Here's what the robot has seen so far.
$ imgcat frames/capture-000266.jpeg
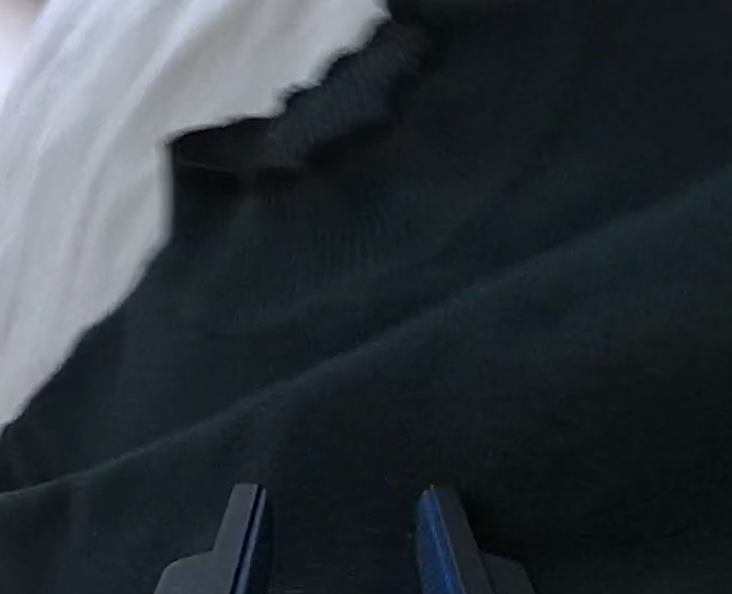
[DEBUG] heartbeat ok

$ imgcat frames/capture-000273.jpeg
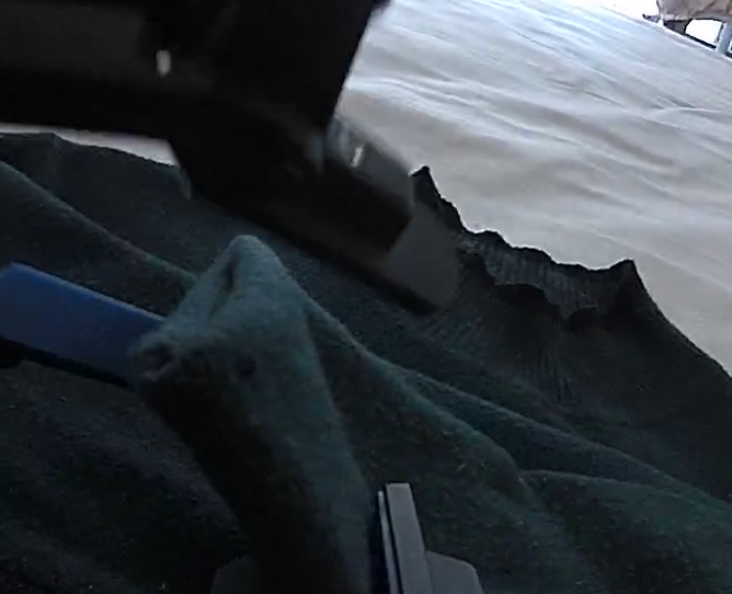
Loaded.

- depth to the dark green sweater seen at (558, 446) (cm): 19
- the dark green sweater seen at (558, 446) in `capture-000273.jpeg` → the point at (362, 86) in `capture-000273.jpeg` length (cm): 31
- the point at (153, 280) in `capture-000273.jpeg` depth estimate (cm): 21
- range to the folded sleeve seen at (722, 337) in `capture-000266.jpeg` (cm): 9
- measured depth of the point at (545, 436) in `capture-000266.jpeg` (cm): 11
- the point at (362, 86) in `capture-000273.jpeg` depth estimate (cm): 43
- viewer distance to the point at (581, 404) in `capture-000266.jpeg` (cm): 10
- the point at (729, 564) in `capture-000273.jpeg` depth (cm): 16
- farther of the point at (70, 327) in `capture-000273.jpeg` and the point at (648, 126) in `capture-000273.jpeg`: point at (648, 126) in `capture-000273.jpeg`
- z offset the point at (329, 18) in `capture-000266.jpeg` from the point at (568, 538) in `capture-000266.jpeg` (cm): 13
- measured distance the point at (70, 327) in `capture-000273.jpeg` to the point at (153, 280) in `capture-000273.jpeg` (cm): 8
